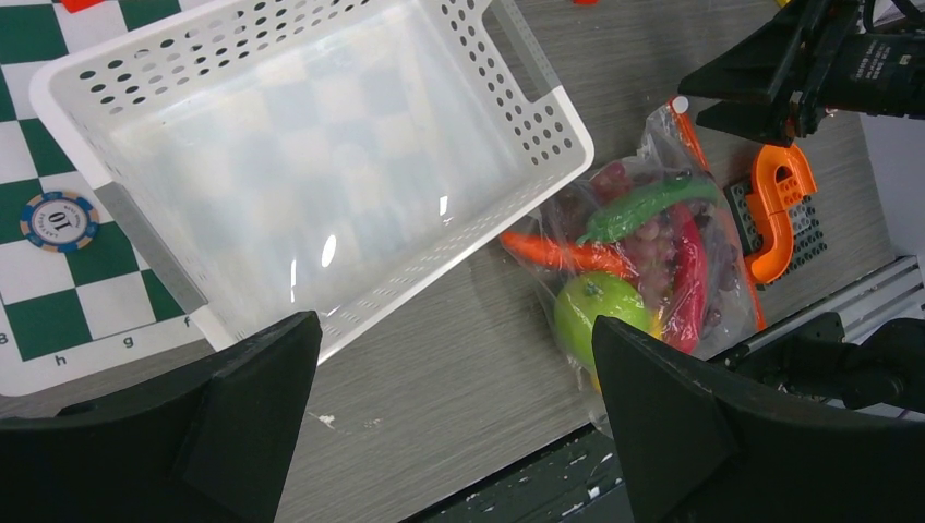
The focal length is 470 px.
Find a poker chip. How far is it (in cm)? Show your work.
Position in the image: (59, 218)
Edges: (59, 192), (59, 252)
Size in the image = 252 - 192 = 60 px
True size ≈ 3.9 cm
Depth = focal length · true size / size in the image = 470 · 3.9 / 60 = 30.6 cm
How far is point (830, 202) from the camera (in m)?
0.615
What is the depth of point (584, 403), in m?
0.449
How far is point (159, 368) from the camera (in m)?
0.320
